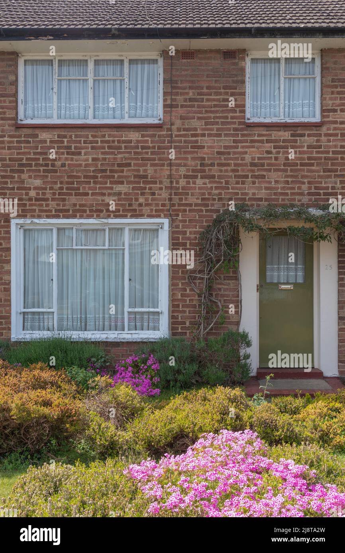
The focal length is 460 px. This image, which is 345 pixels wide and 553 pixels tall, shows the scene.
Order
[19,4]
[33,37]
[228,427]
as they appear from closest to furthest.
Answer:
[228,427] < [33,37] < [19,4]

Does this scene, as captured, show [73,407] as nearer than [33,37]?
Yes

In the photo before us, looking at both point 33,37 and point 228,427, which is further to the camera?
point 33,37

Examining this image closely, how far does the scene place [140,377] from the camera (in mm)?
7242

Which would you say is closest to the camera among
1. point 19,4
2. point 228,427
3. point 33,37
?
point 228,427

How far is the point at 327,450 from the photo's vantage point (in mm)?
4512

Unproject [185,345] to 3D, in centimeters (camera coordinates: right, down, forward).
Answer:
(21, 111, 745)

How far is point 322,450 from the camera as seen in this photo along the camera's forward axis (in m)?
4.20

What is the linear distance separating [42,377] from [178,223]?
11.3ft

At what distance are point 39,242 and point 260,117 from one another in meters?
4.39

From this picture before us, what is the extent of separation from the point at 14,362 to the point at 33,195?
9.26 ft

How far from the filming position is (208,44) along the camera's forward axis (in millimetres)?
7680

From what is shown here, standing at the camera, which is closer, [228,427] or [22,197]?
[228,427]

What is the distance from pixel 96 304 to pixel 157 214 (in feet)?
6.23

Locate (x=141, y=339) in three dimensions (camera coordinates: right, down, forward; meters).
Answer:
(-0.52, 1.08, 7.82)

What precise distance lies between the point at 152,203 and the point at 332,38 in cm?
394

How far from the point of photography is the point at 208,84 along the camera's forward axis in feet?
25.8

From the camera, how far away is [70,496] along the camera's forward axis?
3377 millimetres

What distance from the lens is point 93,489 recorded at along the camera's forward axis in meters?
3.43

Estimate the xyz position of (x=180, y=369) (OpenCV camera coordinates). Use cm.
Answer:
(12, 146, 720)

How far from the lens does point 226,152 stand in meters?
7.82

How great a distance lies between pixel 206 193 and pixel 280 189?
124 cm

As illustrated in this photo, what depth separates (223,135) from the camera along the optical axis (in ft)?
25.7
